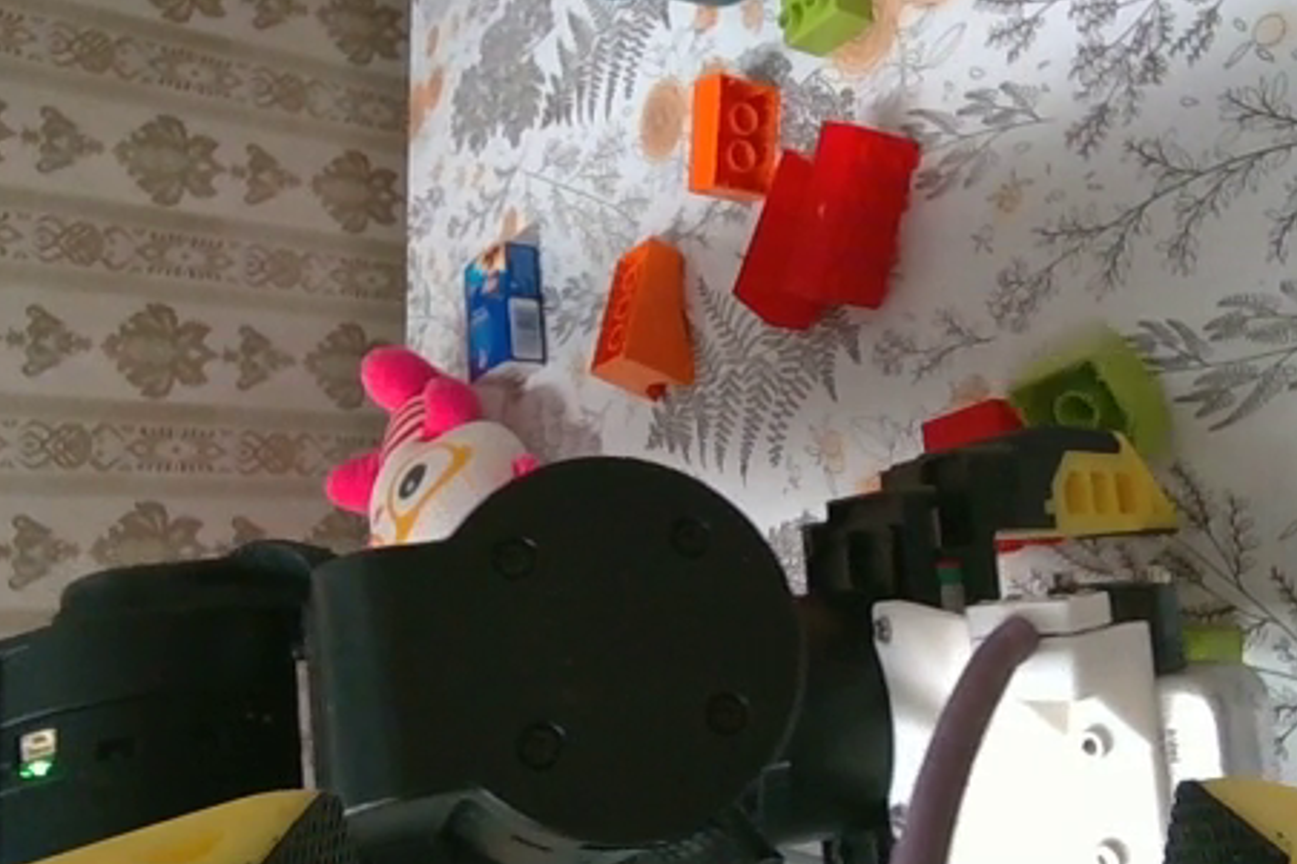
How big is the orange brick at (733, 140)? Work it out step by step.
Real span ~ 5.1 cm
Edges: (730, 199), (738, 79)
Span in pixels = sqrt((738 - 730)**2 + (199 - 79)**2) = 120 px
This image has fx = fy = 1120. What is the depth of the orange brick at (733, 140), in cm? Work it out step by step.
Distance = focal length * real span / span in pixels = 1120 * 5.1 / 120 = 47.6 cm
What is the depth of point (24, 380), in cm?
73.9
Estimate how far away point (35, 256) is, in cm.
75.2
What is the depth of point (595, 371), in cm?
51.9
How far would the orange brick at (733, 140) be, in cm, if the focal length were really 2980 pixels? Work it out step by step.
Distance = focal length * real span / span in pixels = 2980 * 5.1 / 120 = 126.6 cm
